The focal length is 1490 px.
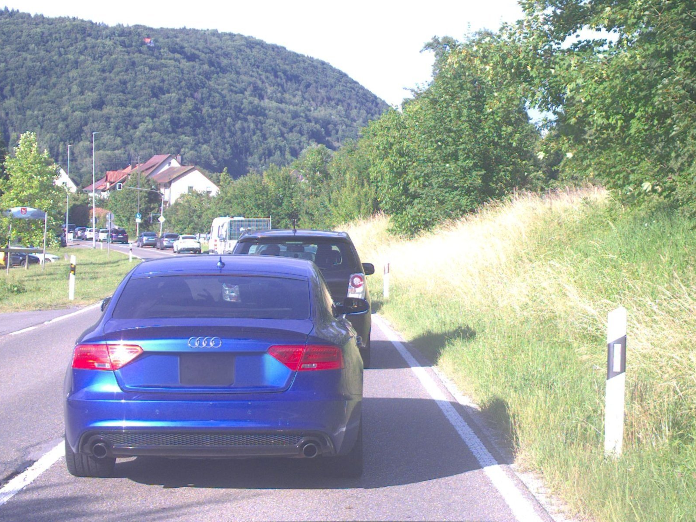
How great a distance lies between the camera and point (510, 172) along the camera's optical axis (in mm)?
57524

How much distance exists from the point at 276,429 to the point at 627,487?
196cm

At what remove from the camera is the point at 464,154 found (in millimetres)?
57628

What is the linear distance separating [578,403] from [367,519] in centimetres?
418

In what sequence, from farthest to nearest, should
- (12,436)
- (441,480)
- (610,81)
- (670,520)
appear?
(610,81), (12,436), (441,480), (670,520)

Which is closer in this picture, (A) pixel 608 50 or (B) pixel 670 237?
(B) pixel 670 237

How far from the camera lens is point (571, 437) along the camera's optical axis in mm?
10562

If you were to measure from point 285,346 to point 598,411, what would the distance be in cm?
380

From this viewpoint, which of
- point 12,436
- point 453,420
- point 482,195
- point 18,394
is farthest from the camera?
point 482,195

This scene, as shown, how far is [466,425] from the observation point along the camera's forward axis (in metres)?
12.2

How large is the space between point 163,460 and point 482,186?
49719 millimetres

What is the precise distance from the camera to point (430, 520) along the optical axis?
8.14 metres

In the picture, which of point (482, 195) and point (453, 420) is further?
point (482, 195)

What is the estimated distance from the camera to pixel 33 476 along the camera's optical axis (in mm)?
9263

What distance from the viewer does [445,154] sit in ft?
189

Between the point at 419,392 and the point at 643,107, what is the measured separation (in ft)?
42.6

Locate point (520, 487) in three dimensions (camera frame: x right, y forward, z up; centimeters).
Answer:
(107, 923, -139)

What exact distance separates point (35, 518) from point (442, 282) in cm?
2509

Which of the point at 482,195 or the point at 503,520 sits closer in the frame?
the point at 503,520

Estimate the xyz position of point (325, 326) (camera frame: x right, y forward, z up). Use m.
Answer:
(-0.13, 8.70, -0.38)

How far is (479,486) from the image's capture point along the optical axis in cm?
930

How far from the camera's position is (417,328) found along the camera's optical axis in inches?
972

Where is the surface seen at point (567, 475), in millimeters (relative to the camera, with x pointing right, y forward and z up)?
(1356, 9189, -1315)
